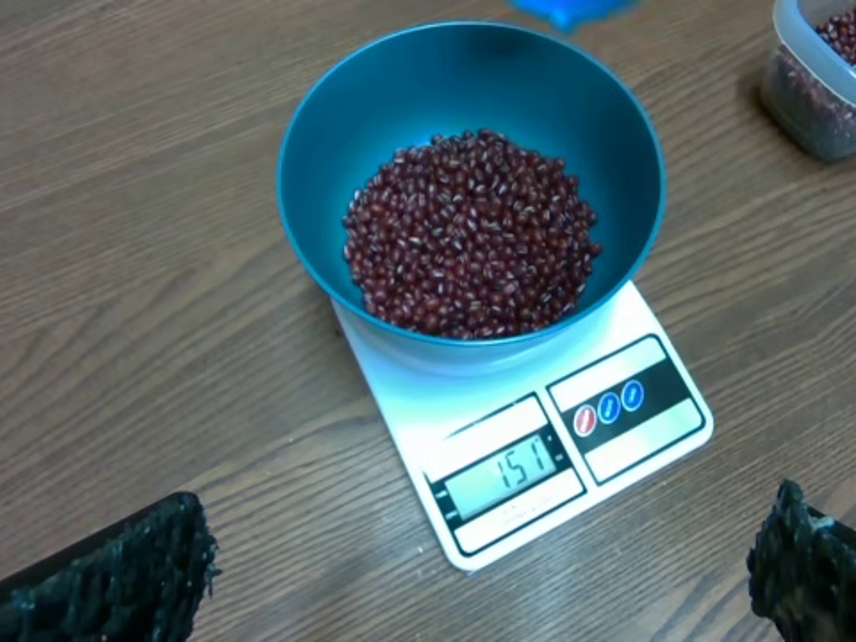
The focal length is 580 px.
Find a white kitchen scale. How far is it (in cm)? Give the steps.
Pixel: (530, 434)
Edges: (394, 442), (655, 318)
Span in pixels = sqrt((655 - 394)^2 + (442 - 318)^2) = 289 px
True span ≈ 15.2 cm
Distance = focal length * true span / span in pixels = 580 * 15.2 / 289 = 30.5 cm
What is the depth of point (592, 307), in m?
0.225
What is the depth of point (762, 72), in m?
0.415
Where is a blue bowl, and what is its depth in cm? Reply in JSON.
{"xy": [446, 79], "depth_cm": 30.0}
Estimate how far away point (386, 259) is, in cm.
28.4
